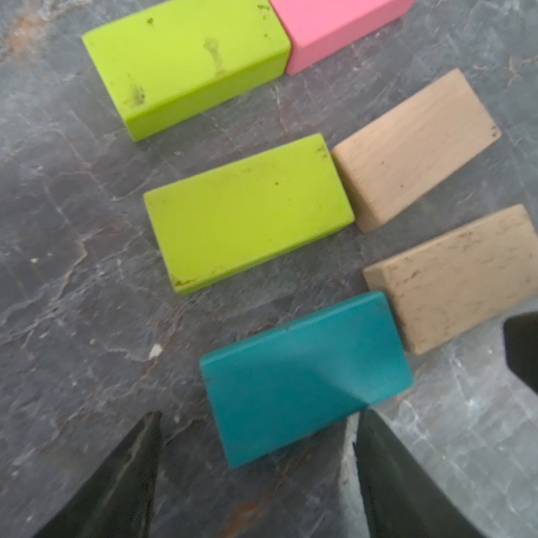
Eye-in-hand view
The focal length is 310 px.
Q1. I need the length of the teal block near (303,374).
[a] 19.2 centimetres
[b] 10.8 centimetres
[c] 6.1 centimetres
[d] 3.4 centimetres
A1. [c] 6.1 centimetres

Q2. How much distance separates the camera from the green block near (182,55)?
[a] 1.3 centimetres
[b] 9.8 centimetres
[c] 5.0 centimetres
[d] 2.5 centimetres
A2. [b] 9.8 centimetres

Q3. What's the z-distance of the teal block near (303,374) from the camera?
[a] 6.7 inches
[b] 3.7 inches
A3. [b] 3.7 inches

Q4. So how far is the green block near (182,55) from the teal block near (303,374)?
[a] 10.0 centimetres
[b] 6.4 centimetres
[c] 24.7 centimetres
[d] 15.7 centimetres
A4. [a] 10.0 centimetres

